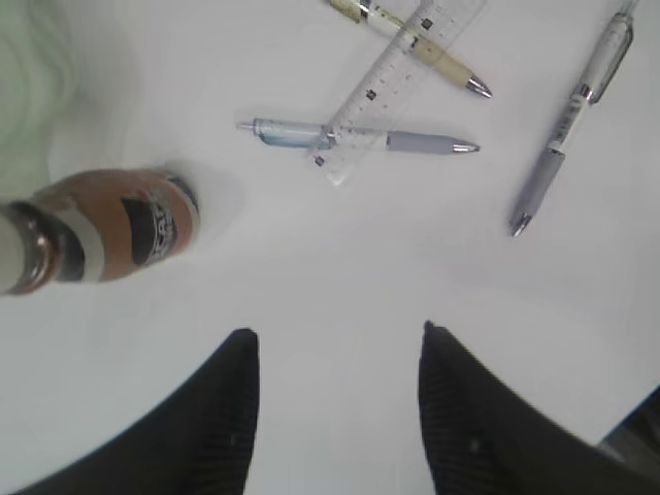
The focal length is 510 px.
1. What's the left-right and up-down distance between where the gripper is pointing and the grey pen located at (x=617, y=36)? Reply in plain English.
Correction is 6.2 in right and 2.8 in up.
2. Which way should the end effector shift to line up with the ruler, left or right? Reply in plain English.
Going by the photo, right.
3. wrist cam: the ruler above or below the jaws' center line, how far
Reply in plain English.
It's 1.3 in up.
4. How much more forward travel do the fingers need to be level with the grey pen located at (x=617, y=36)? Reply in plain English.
8.2 in ahead.
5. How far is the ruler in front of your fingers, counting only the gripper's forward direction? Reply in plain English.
Around 8.6 in to go.
